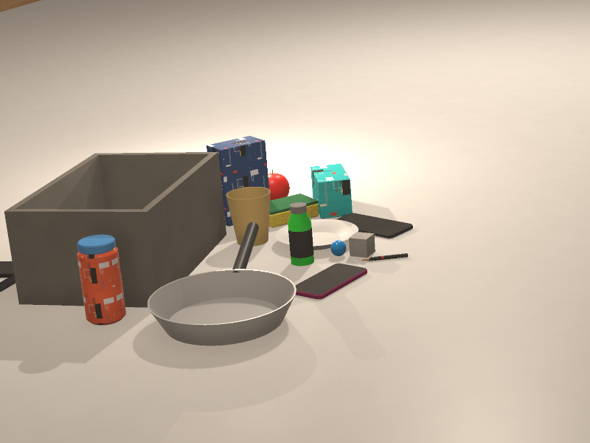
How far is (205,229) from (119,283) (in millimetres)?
321

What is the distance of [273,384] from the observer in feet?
5.379

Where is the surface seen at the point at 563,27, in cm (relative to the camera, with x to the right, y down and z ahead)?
(101.5, -73.1, 438.0)

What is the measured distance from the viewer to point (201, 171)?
2.159 metres

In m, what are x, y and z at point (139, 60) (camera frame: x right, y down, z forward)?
(-0.593, -0.610, 4.408)

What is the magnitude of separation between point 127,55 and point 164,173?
238.7 cm

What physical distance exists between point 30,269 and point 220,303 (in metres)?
0.339

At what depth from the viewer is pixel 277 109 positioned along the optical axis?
338.3 cm

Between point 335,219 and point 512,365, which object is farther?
point 335,219

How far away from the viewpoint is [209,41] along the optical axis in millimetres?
4731

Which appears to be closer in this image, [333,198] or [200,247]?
[200,247]

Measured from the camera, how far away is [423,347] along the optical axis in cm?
171.9

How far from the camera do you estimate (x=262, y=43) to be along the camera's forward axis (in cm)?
456.8

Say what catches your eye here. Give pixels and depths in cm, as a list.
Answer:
- box [331, 190]: 233.8 cm
- pan [224, 302]: 194.4 cm

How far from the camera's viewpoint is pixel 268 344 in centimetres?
177.4

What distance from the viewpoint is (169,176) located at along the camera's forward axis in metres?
2.278

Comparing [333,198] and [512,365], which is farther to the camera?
[333,198]

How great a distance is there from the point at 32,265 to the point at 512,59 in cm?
228.1
